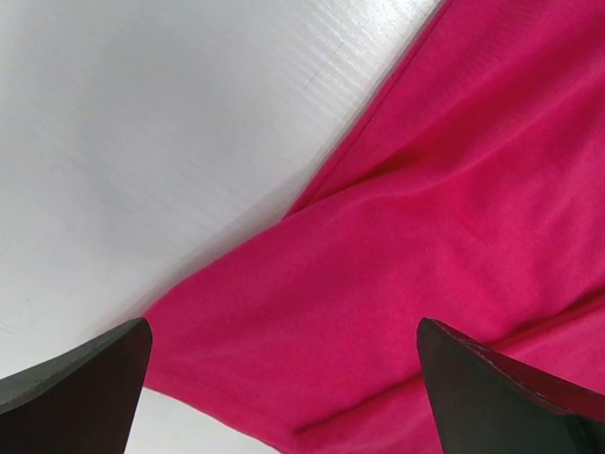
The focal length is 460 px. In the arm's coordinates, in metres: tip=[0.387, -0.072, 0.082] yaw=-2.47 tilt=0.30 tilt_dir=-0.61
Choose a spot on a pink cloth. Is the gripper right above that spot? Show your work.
Pink cloth: at (484, 204)
Spot straight below the gripper: (295, 237)
Offset right in the picture ≈ 0.077 m
Offset up in the picture ≈ 0.018 m
Picture right, in the arm's axes = (cos(yaw), sin(yaw)) = (cos(-2.47), sin(-2.47)) = (-0.783, -0.622)
Picture up, in the arm's axes = (-sin(yaw), cos(yaw)) = (0.622, -0.783)
Move = offset right × picture right + offset up × picture up = 0.077 × (-0.783, -0.622) + 0.018 × (0.622, -0.783) = (-0.049, -0.062) m
New position = tip + move = (0.387, -0.072) + (-0.049, -0.062) = (0.338, -0.134) m
Distance to move = √((-0.049)² + (-0.062)²) = 0.079 m
Lined up (within 0.02 m)? 0.079 ≥ 0.02, so no
